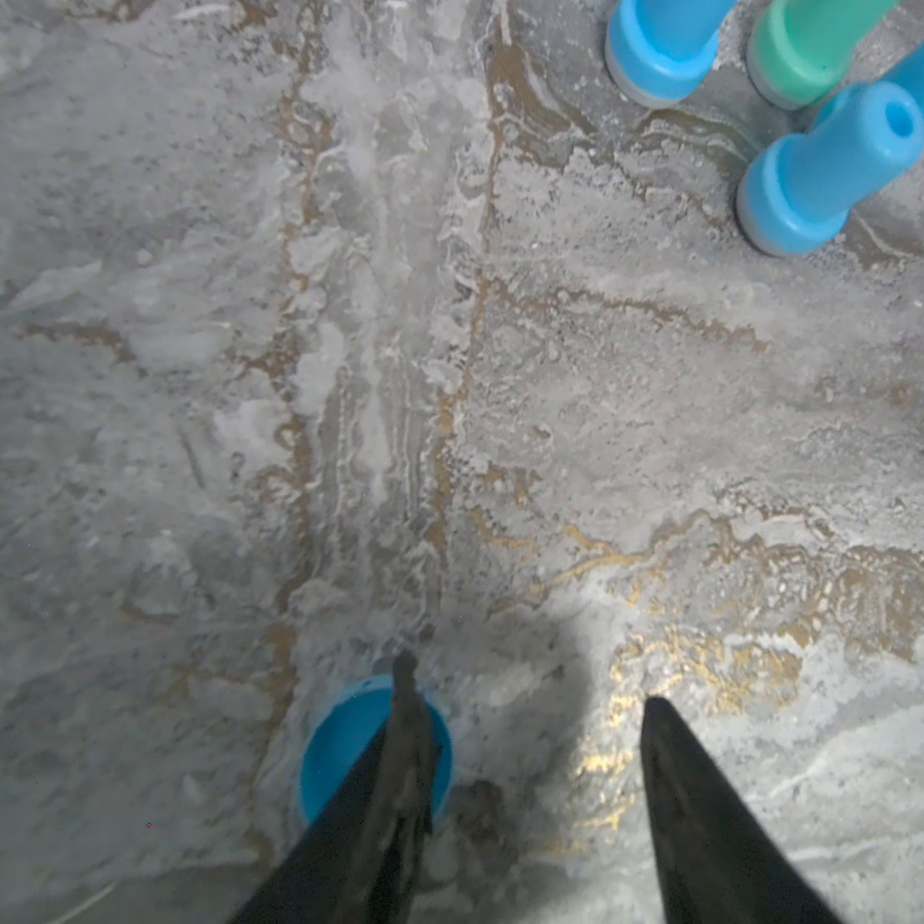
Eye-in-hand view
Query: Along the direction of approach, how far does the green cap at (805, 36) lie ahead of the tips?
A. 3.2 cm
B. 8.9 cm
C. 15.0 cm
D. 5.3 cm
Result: B
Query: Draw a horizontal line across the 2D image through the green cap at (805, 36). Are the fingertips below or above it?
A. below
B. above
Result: A
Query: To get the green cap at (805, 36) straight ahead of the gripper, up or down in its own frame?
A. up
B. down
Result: A
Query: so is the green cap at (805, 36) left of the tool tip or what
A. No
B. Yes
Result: A
